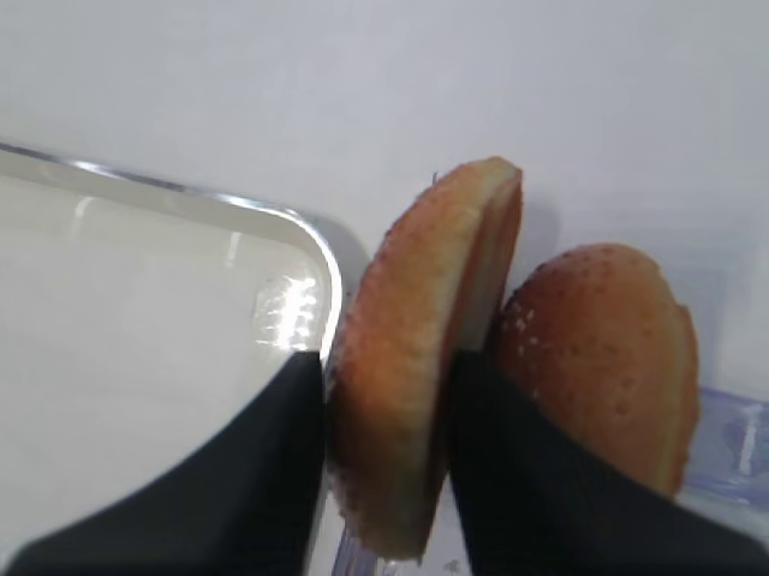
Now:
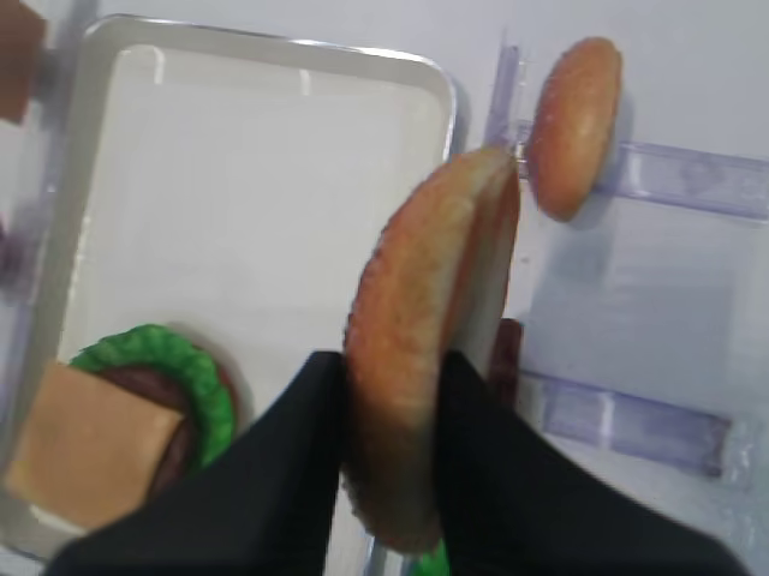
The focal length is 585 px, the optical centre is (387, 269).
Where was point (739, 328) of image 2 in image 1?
out of view
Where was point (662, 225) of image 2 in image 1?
hidden
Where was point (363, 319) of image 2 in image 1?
moved
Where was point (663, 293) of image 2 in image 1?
out of view
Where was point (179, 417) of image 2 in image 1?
out of view
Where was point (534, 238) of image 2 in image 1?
hidden
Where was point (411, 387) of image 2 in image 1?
moved
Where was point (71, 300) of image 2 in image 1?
out of view
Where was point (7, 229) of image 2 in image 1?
out of view
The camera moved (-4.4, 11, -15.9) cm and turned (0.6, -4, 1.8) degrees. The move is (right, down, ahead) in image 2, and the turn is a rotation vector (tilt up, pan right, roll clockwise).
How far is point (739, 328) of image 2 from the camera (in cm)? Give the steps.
In image 1: out of view, so can't triangulate
Depth by eye ≈ 33.8 cm
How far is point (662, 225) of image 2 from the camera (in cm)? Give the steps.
In image 1: hidden, so can't triangulate
Depth by eye ≈ 34.7 cm
